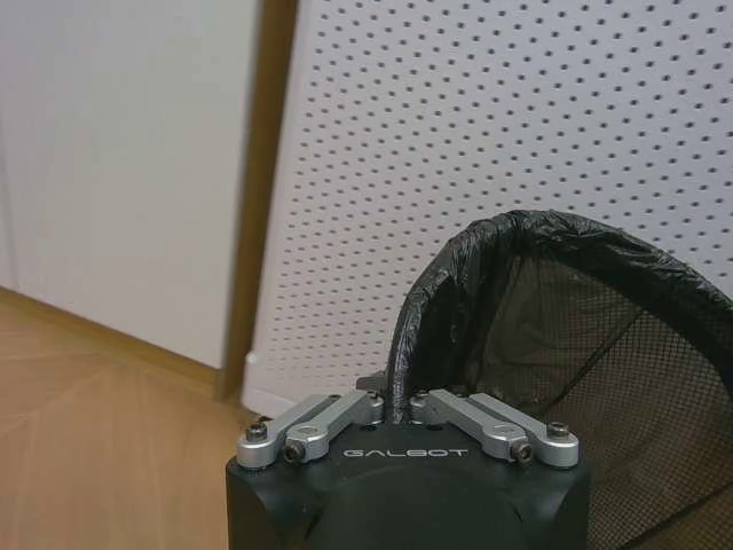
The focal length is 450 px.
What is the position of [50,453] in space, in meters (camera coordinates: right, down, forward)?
(-0.424, 0.228, 0.600)

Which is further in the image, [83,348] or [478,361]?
[83,348]

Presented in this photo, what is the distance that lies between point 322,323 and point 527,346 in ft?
1.20

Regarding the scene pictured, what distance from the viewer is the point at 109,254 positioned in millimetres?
702

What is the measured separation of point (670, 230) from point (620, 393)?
0.25m

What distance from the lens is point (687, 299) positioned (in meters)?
0.25

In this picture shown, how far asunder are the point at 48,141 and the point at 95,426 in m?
0.43

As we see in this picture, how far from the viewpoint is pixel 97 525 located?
525 mm

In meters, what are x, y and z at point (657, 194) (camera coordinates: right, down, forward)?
(0.279, -0.085, 0.431)

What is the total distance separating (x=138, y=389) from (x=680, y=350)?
29.72 inches

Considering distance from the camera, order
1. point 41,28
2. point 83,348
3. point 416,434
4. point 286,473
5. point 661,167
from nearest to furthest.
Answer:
point 286,473
point 416,434
point 661,167
point 41,28
point 83,348

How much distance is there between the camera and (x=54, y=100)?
635 mm

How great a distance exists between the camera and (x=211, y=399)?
2.459ft

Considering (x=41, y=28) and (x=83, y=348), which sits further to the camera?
(x=83, y=348)

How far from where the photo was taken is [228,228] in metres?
0.62

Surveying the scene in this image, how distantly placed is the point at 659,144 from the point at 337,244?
34.8 cm

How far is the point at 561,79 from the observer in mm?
422

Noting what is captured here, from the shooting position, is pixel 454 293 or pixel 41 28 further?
pixel 41 28

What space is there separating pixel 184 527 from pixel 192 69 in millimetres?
562

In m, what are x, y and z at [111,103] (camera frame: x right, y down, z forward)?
(-0.348, -0.243, 0.608)

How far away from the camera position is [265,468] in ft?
0.46

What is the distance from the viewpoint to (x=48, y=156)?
2.206ft

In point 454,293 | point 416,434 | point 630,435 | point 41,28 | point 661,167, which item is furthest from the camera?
point 41,28
